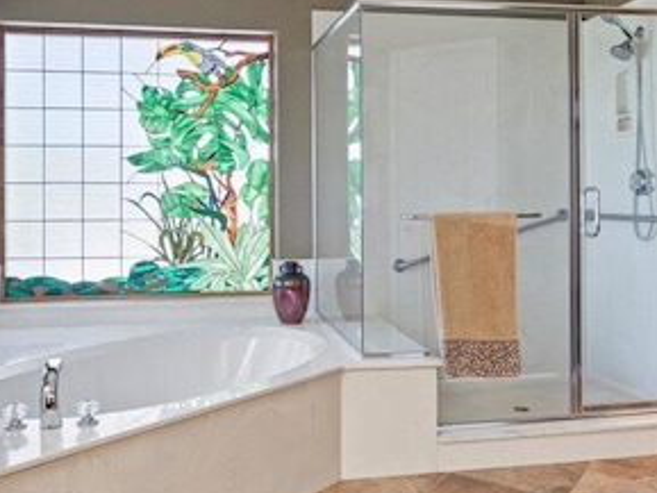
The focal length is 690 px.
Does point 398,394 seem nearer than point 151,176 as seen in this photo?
Yes

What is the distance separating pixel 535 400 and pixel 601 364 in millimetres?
408

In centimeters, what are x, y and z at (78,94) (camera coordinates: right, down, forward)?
(-128, -78, 343)

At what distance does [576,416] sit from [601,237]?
0.82 metres

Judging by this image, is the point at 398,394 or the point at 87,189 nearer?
the point at 398,394

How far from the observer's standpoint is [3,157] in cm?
336

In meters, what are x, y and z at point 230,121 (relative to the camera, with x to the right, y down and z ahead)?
(-0.52, -0.66, 3.56)

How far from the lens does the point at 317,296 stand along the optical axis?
12.0ft

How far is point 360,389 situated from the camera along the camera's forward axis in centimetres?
272

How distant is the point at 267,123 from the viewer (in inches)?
142

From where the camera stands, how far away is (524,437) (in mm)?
2890

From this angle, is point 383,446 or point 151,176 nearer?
point 383,446

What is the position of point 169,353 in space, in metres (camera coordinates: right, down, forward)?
(-0.72, 0.47, 3.13)

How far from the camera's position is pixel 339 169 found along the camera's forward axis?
3.30 m

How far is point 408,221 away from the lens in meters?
3.00

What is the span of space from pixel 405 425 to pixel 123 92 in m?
2.14

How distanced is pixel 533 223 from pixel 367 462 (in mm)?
1233

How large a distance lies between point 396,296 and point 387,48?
1.06 meters

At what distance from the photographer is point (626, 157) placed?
325 centimetres

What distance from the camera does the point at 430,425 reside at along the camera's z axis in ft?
9.16

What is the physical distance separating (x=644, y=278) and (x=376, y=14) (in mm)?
1791
